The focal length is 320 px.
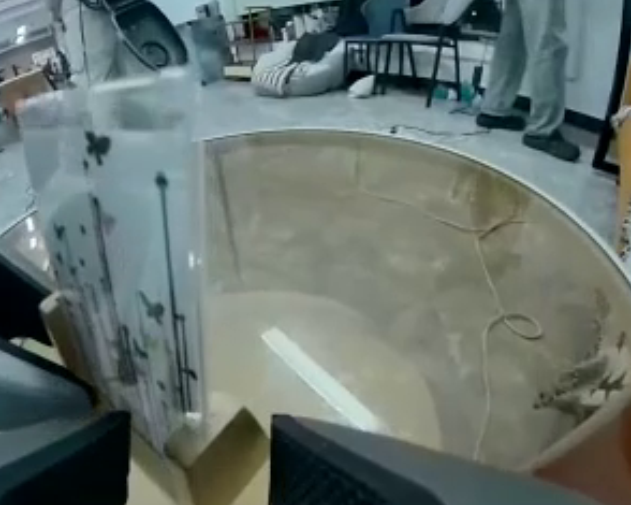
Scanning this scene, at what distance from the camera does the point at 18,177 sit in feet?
5.181

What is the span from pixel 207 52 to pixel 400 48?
2.226m

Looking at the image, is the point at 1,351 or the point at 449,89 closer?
the point at 1,351

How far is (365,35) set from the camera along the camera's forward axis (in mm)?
2335

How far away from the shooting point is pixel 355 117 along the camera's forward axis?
1869mm

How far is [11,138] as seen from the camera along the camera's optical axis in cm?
267.0

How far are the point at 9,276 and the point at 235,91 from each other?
313.4 centimetres

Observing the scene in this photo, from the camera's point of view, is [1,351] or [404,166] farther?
[404,166]

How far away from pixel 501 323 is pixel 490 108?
195.6 centimetres

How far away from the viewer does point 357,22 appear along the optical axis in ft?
8.391

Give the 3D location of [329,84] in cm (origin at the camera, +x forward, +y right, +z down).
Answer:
(244.3, 16.3, -129.0)

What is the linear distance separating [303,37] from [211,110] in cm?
115.7

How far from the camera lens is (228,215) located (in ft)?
1.559

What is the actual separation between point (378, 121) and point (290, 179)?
5.022 feet

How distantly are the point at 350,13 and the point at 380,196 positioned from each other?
114.82 inches

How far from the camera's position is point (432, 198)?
0.383 m

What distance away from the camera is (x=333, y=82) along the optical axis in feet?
8.049

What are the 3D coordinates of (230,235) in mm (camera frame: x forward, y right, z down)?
(488, -128, -27)

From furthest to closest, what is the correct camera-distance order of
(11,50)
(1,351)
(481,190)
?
(11,50), (481,190), (1,351)

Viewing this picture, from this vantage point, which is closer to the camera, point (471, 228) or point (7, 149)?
point (471, 228)

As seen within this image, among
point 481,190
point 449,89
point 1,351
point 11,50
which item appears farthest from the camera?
point 11,50

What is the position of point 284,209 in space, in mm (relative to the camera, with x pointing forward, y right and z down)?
(473, -43, -62)

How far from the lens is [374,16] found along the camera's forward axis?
2328 millimetres
